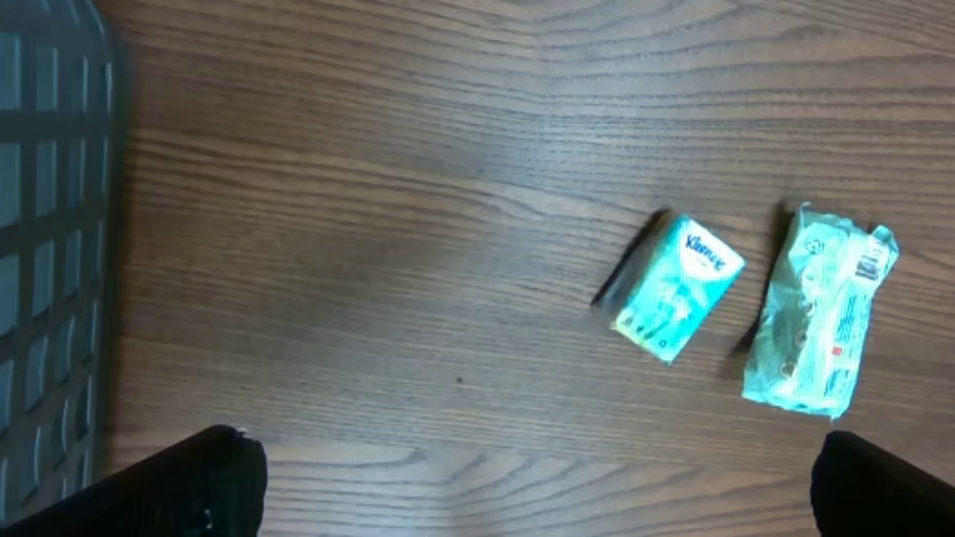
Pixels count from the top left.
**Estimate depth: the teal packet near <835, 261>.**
~0.343 metres

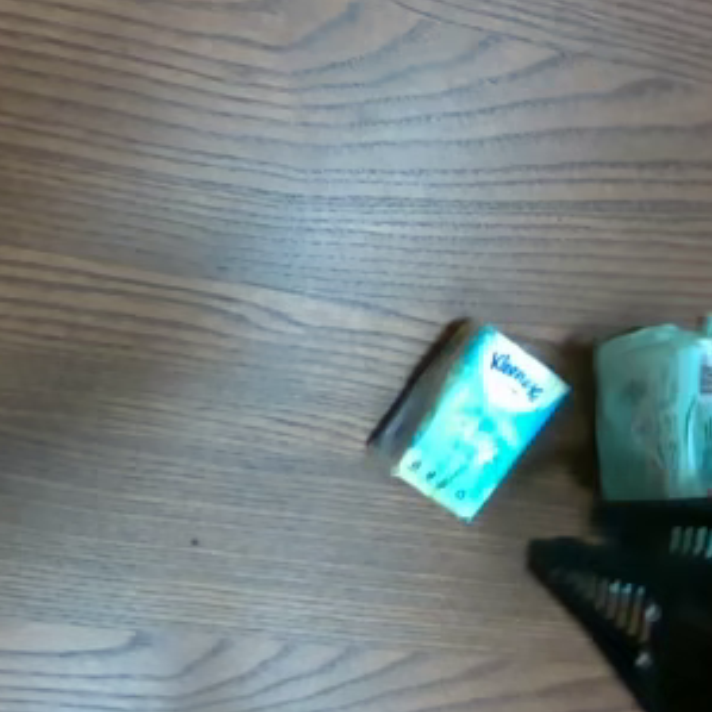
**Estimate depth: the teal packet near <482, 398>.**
~0.324 metres

